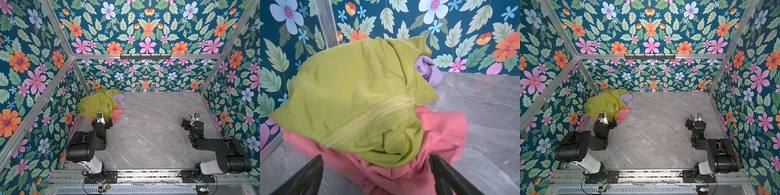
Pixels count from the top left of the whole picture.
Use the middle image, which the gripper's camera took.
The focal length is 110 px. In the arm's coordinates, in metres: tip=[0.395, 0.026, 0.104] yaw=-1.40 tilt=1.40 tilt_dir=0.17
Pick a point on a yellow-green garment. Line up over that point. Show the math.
Yellow-green garment: at (355, 87)
Going straight down, the gripper lands at: (378, 188)
Gap right in the picture ≈ -0.034 m
Gap up in the picture ≈ 0.099 m
Picture right, in the arm's axes = (cos(yaw), sin(yaw)) = (cos(-1.40), sin(-1.40)) = (0.170, -0.985)
Picture up, in the arm's axes = (-sin(yaw), cos(yaw)) = (0.985, 0.170)
Move = gap right * picture right + gap up * picture up = -0.034 * (0.170, -0.985) + 0.099 * (0.985, 0.170) = (0.092, 0.050) m
Target = tip + move = (0.395, 0.026) + (0.092, 0.050) = (0.487, 0.076) m
Distance to move = sqrt(0.092^2 + 0.050^2) = 0.105 m
Lined up before the move (within 0.02 m)? 0.105 >= 0.02, so no
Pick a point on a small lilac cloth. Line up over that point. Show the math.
Small lilac cloth: at (428, 71)
Going straight down, the gripper lands at: (378, 188)
Gap right in the picture ≈ 0.129 m
Gap up in the picture ≈ 0.209 m
Picture right, in the arm's axes = (cos(yaw), sin(yaw)) = (cos(-1.40), sin(-1.40)) = (0.170, -0.985)
Picture up, in the arm's axes = (-sin(yaw), cos(yaw)) = (0.985, 0.170)
Move = gap right * picture right + gap up * picture up = 0.129 * (0.170, -0.985) + 0.209 * (0.985, 0.170) = (0.228, -0.092) m
Target = tip + move = (0.395, 0.026) + (0.228, -0.092) = (0.623, -0.066) m
Distance to move = sqrt(0.228^2 + (-0.092)^2) = 0.246 m
Lined up before the move (within 0.02 m)? 0.246 >= 0.02, so no
